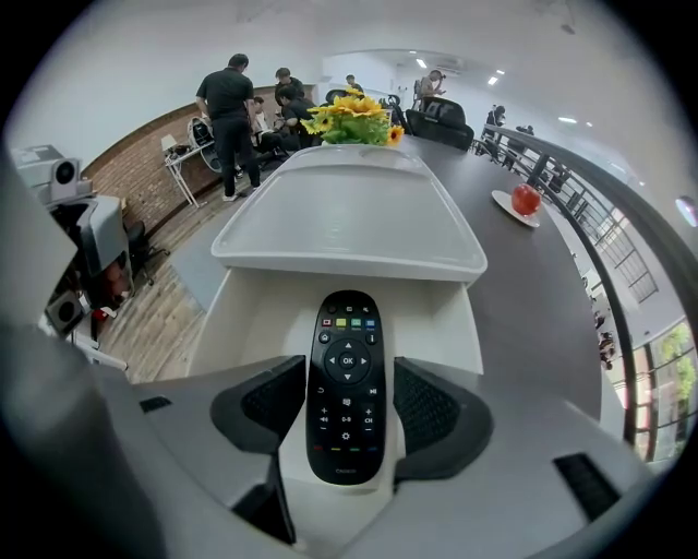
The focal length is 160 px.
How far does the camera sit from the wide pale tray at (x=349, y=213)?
13.6 cm
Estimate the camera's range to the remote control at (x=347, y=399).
8.1 cm
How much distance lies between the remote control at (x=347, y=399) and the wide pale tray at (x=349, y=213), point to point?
13.5 cm
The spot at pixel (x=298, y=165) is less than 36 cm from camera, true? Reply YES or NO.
YES
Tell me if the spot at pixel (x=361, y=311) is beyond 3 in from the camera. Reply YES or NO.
YES
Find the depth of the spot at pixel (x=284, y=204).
14.5 cm
